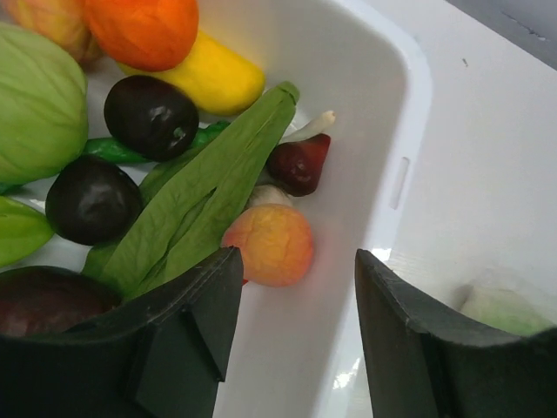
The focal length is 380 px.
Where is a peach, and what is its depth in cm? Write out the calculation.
Location: (269, 232)
Endpoints: (222, 245), (312, 245)
Size in the image = 312 − 222 = 90 px
Actual size ≈ 6.7 cm
Depth = focal length × actual size ÷ size in the image = 380 × 6.7 ÷ 90 = 28.3 cm
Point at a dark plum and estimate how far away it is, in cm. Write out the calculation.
Location: (95, 199)
Endpoints: (68, 239), (117, 167)
Size in the image = √((117 − 68)² + (239 − 167)²) = 87 px
Actual size ≈ 6.0 cm
Depth = focal length × actual size ÷ size in the image = 380 × 6.0 ÷ 87 = 26.2 cm
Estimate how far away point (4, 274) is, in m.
0.239
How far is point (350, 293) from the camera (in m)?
0.238
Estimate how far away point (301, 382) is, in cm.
24.4
